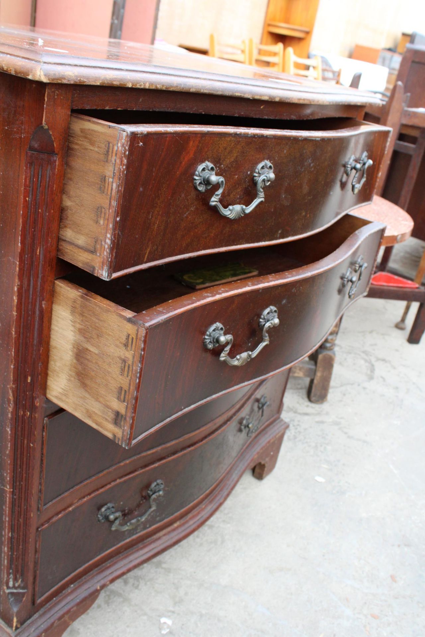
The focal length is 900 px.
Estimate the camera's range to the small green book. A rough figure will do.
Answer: About 1.4 meters from the camera.
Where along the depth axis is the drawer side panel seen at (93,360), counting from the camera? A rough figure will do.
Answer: Looks like 1.1 meters.
